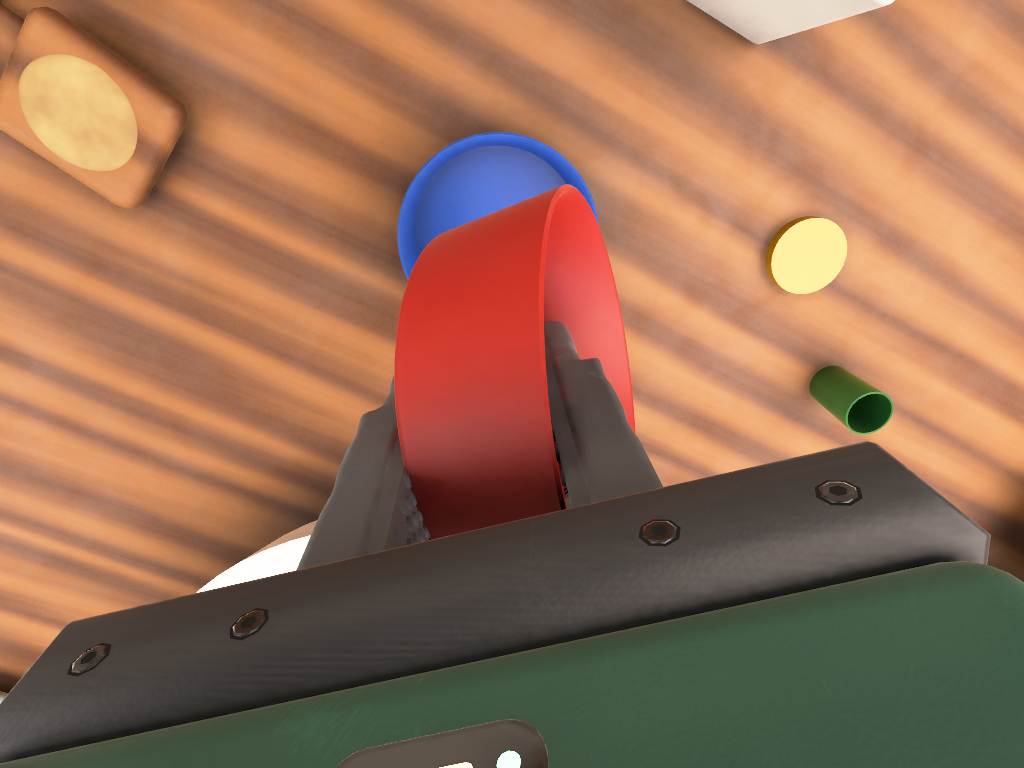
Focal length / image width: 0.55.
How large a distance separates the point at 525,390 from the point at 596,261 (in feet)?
0.29

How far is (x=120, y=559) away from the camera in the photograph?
0.41 metres

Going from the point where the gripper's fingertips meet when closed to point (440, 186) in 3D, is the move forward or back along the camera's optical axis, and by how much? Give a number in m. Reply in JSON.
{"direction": "forward", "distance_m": 0.125}

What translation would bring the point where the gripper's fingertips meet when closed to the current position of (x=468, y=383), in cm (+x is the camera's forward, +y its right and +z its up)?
(-7.7, -0.1, -0.4)

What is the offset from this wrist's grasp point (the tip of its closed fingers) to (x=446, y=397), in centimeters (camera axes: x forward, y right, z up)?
(-7.4, -0.5, -0.6)

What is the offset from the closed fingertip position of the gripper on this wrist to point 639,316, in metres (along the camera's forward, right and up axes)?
(0.170, 0.085, 0.038)

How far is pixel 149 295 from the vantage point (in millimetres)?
336

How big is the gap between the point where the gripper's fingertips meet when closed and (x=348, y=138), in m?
0.19

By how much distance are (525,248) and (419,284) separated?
0.083 feet

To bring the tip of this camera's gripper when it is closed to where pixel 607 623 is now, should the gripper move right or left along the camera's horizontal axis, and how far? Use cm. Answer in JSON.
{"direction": "right", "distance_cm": 1.7}

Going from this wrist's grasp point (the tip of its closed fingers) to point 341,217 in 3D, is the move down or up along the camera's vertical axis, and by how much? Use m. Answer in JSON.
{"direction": "up", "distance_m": 0.089}

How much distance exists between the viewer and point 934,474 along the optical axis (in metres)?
0.41

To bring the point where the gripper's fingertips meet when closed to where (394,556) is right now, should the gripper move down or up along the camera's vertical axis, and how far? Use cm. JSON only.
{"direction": "down", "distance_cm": 2.6}

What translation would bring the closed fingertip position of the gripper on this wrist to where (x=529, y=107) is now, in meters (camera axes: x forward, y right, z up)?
(0.120, 0.016, 0.142)

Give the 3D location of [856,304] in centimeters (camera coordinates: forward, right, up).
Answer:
(35.9, 21.3, 4.9)

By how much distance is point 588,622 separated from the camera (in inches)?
2.30

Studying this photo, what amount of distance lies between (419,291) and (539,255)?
28 mm

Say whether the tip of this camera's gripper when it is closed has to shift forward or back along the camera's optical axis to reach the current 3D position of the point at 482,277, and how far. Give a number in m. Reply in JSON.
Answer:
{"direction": "back", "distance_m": 0.071}

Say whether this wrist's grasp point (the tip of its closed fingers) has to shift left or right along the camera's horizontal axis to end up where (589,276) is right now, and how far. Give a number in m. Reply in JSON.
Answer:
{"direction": "right", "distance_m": 0.032}

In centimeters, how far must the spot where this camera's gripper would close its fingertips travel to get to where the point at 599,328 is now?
4.0
